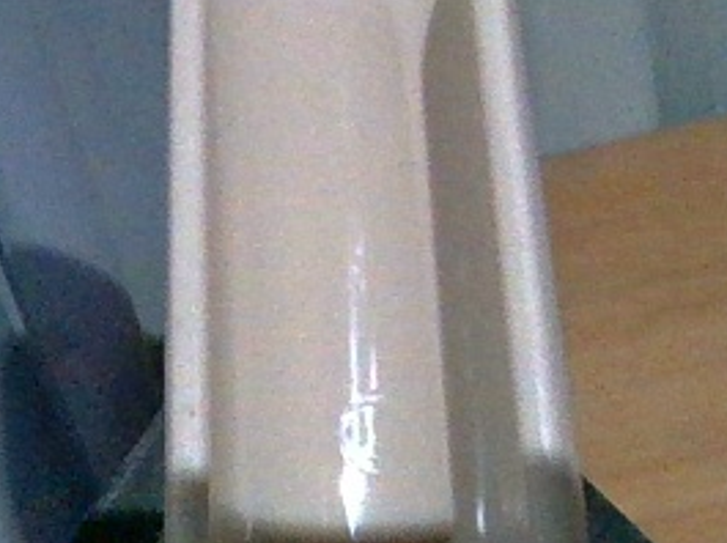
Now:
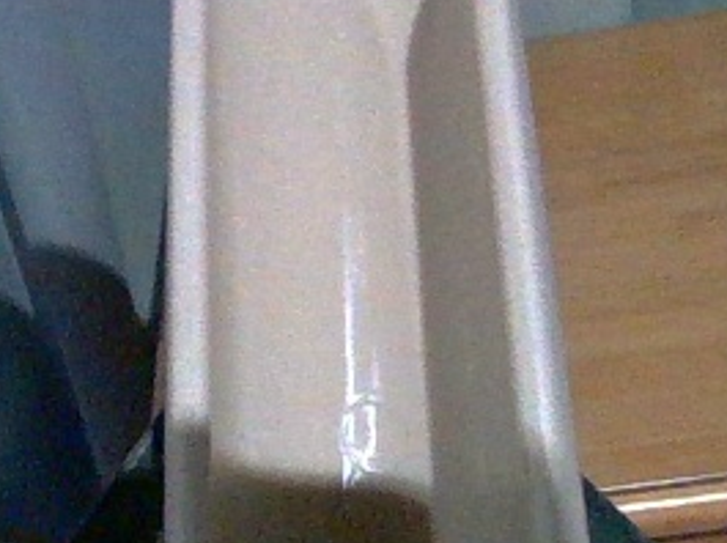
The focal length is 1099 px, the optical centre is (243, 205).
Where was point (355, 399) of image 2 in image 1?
moved
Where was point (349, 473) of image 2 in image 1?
moved
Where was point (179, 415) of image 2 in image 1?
moved
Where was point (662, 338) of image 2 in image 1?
[720, 490]
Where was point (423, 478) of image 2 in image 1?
moved
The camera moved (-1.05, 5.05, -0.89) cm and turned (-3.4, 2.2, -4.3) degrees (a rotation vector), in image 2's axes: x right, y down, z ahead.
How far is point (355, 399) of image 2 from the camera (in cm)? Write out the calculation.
Same point in image 1: it moved, so can't triangulate
Estimated depth ≈ 9.3 cm
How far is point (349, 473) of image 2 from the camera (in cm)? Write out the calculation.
Same point in image 1: it moved, so can't triangulate
Estimated depth ≈ 9.0 cm
